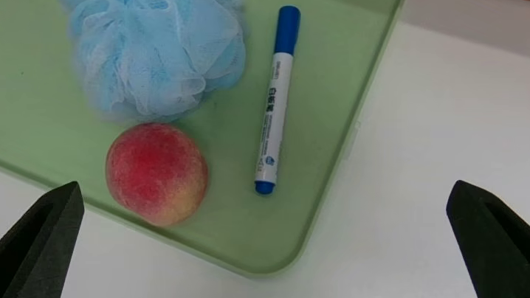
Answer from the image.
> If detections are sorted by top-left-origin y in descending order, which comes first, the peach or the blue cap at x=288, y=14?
the peach
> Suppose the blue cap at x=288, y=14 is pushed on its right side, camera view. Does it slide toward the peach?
yes
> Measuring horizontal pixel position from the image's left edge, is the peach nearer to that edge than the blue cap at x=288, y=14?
yes
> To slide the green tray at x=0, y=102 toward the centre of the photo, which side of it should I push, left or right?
left
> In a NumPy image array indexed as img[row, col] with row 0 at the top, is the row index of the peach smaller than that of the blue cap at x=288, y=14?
no
